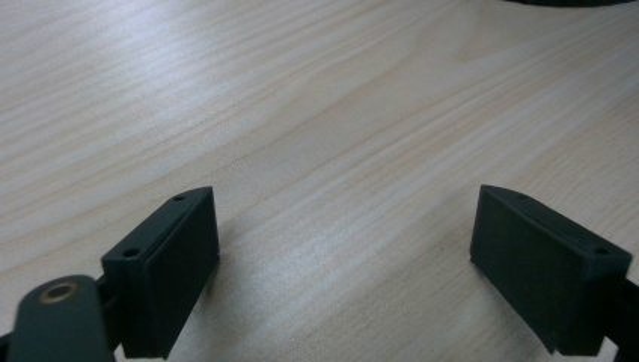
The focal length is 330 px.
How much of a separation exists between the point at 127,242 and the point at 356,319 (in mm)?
66

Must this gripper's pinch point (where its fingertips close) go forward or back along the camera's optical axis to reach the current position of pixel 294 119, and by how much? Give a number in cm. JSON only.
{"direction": "forward", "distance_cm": 1.9}

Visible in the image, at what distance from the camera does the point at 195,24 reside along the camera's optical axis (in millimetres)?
161

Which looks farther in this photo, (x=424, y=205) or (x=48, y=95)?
(x=48, y=95)

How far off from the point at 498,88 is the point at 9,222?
19.3cm

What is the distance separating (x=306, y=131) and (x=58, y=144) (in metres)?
0.097

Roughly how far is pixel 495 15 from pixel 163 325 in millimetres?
193

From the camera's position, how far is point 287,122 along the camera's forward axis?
132mm

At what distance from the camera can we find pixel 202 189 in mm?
86

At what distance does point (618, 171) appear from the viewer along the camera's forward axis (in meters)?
0.121

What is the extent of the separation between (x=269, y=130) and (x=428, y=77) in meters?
0.074

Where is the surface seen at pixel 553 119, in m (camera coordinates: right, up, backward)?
(0.096, 0.025, -0.133)

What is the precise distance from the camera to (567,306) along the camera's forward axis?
62mm

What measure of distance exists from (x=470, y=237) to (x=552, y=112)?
7.1 centimetres

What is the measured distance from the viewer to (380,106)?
0.136 m

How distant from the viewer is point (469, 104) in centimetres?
13.6

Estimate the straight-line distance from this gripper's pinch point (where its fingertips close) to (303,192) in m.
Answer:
0.016

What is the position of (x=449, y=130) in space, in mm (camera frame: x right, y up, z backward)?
(52, 20, -130)

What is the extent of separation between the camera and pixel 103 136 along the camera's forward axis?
0.128 m

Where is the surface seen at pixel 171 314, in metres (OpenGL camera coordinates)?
(-0.030, -0.027, -0.066)

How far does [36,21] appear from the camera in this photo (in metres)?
0.161

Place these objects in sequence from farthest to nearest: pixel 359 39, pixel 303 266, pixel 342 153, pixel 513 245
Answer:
pixel 359 39 > pixel 342 153 > pixel 303 266 > pixel 513 245

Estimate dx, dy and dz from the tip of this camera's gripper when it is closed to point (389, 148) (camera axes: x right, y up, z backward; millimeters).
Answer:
(17, 20, -12)

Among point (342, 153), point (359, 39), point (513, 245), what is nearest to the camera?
point (513, 245)

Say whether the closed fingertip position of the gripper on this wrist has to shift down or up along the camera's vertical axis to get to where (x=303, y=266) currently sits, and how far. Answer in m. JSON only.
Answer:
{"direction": "down", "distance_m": 0.020}

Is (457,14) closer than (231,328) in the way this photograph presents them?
No

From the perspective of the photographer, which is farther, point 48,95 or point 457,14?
point 457,14
